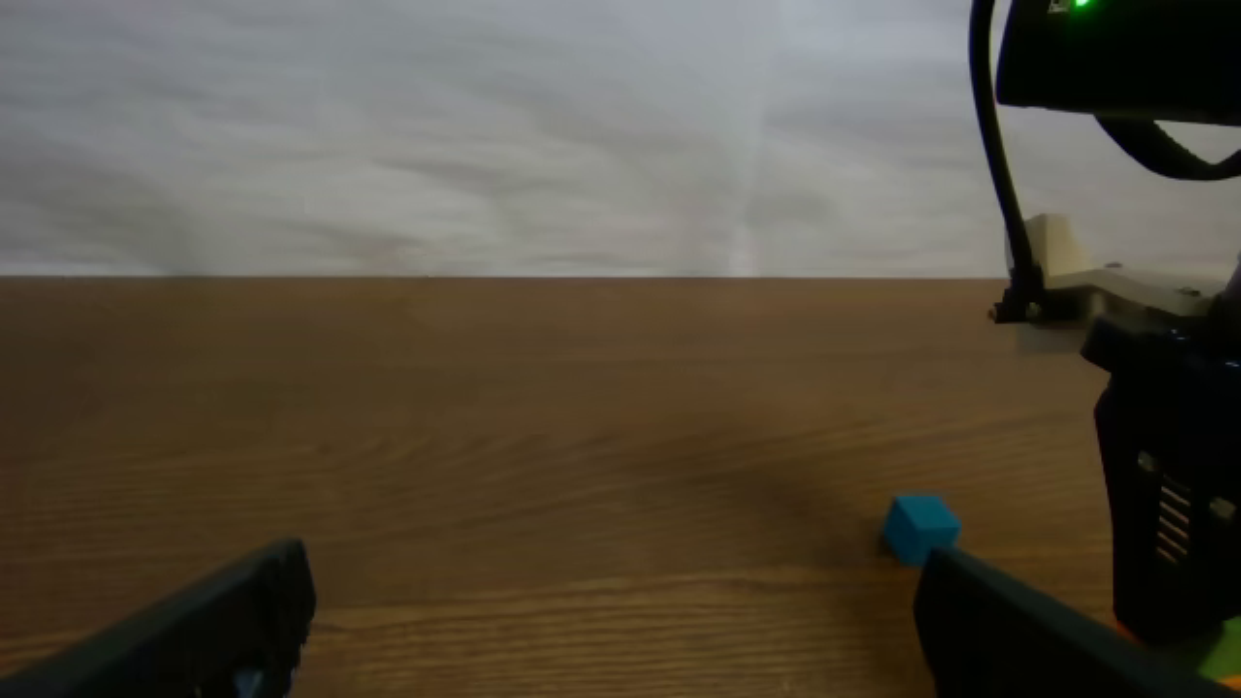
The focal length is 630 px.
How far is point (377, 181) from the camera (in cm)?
57.5
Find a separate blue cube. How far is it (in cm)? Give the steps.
Position in the image: (923, 524)
Opposite edges: (886, 544), (948, 508)
Span in the image = sqrt((948 - 886)^2 + (544 - 508)^2) = 72 px
Real span: about 3.8 cm
Depth = focal length * real span / span in the image = 630 * 3.8 / 72 = 33.2 cm
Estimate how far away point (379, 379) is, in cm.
45.9
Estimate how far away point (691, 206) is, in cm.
63.4
